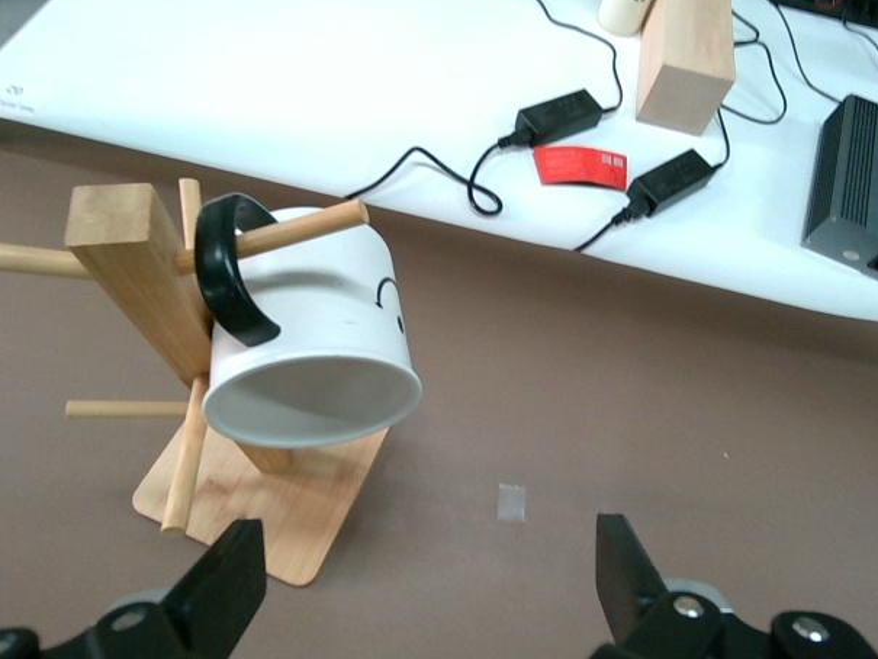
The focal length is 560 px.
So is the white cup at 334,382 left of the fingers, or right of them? left
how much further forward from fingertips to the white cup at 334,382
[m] 0.136
